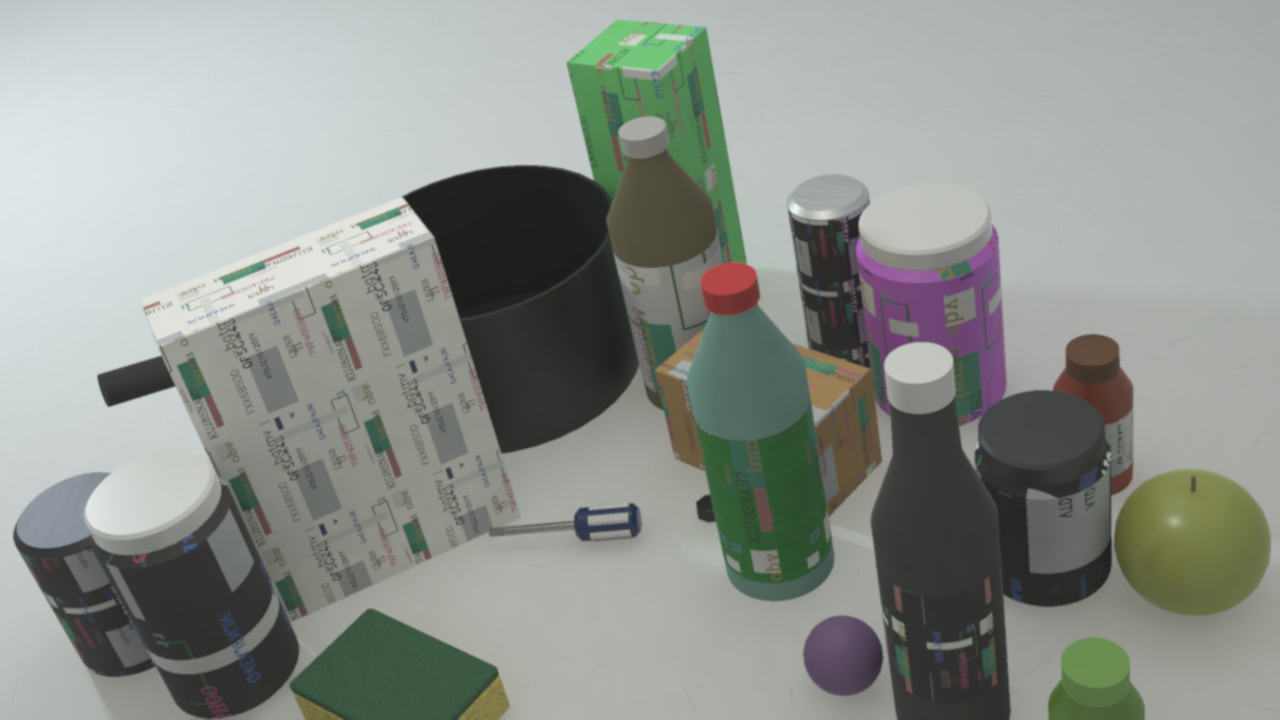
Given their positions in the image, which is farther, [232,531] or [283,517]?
[283,517]

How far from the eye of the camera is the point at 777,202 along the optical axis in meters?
1.260

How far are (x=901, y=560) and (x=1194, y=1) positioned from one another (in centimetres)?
88.8

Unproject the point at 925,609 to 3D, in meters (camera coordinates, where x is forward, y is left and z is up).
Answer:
(0.734, -0.136, -0.119)

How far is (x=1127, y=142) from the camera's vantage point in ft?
4.049

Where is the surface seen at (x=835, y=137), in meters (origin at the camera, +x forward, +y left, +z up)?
(1.327, -0.168, 0.191)

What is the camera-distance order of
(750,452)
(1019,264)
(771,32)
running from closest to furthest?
(750,452) → (1019,264) → (771,32)

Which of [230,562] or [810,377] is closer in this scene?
[230,562]

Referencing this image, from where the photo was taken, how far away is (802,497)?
0.864m

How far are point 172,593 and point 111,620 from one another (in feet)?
0.338

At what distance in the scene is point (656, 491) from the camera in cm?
100.1

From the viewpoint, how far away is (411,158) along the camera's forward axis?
1444 mm

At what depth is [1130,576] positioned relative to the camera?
0.824m

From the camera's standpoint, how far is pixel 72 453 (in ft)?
3.802

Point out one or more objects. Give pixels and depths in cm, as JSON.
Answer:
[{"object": "bottle", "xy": [758, 444], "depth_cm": 83.2}]

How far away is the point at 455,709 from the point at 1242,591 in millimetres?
420

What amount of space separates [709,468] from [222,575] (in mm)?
276

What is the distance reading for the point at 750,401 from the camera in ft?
2.682
